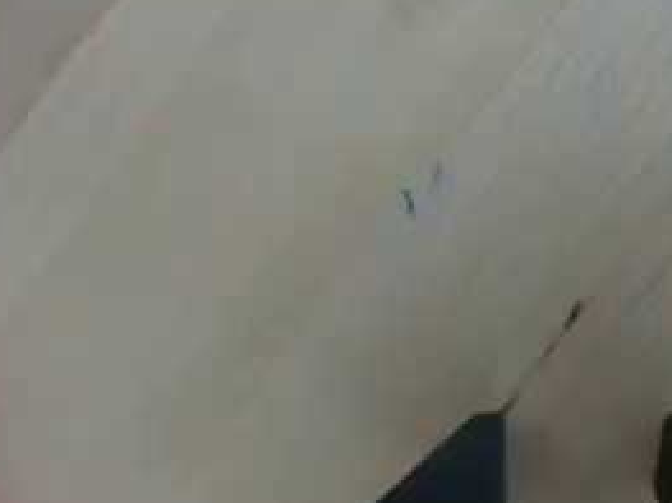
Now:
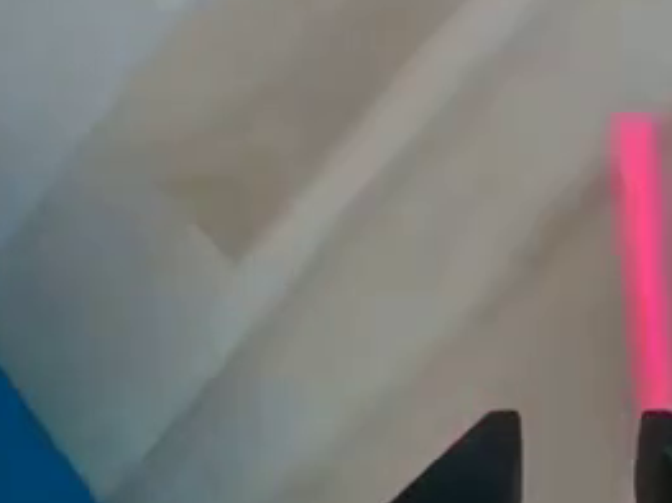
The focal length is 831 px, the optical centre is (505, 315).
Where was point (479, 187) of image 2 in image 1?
out of view
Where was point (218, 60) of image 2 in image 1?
out of view
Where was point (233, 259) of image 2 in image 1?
out of view
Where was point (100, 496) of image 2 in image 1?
out of view
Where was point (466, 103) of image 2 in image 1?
out of view
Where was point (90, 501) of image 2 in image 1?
out of view
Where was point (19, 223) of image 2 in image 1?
out of view
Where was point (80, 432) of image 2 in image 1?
out of view
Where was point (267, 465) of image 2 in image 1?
out of view
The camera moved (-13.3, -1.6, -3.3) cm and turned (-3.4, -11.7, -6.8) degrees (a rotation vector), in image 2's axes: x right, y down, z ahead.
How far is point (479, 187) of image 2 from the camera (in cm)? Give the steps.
Same point in image 1: out of view, so can't triangulate
Depth ≈ 16.0 cm
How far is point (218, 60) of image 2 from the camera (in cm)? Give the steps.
Same point in image 1: out of view, so can't triangulate
Depth ≈ 17.1 cm
